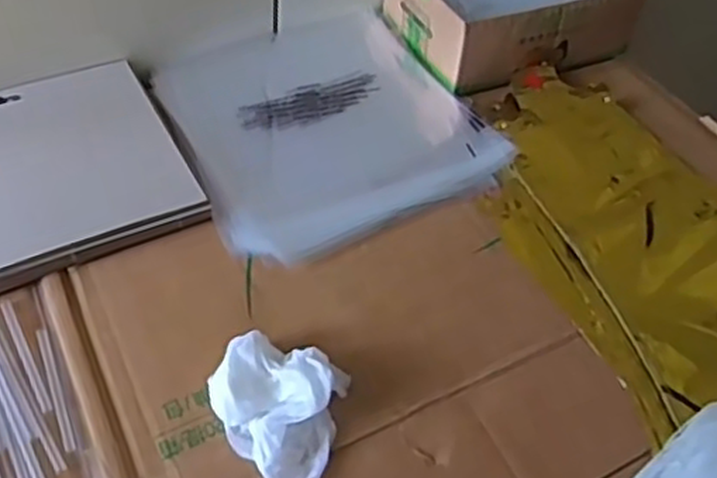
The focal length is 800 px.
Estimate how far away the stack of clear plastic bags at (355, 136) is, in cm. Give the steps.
Endpoints: (226, 244), (502, 134)
Actual span ≈ 22.9 cm
Apparent span = √((502 − 226)² + (244 − 134)²) = 297 px
Distance = focal length × actual span / apparent span = 800 × 22.9 / 297 = 61.7 cm
